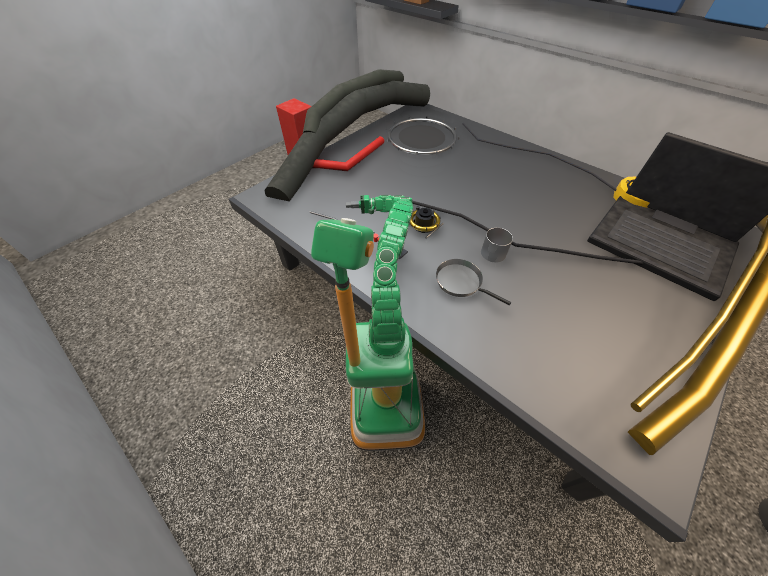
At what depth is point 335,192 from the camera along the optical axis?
2.42 metres

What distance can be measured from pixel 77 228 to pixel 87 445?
240.2cm

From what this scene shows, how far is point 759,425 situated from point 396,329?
8.476 ft

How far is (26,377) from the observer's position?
69.50 inches

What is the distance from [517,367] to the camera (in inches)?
62.54

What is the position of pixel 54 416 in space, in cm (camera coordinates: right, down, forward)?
(-167.5, 65.3, 171.2)

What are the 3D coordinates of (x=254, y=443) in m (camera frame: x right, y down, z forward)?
(-0.812, 0.975, 2.111)

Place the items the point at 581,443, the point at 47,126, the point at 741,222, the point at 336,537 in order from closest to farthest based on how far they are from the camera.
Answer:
the point at 581,443
the point at 336,537
the point at 741,222
the point at 47,126

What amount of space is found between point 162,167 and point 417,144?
8.674 feet

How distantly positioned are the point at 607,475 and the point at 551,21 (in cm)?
352.7

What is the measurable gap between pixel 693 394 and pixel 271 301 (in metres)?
2.65

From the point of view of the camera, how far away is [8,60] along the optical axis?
236.4cm

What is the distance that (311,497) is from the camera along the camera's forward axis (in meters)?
1.93

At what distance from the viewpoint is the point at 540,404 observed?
1.48 m

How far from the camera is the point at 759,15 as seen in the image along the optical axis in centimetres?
207.6

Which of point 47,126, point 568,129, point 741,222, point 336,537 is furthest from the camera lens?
point 568,129

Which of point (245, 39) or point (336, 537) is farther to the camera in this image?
point (245, 39)

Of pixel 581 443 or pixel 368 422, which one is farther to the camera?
pixel 368 422

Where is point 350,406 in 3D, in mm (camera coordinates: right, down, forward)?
(-213, 752, 2136)

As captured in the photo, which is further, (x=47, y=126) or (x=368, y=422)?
(x=47, y=126)

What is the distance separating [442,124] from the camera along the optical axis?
2.99 m

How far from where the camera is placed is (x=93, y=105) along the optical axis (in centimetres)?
282.0

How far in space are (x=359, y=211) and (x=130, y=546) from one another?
80.83 inches
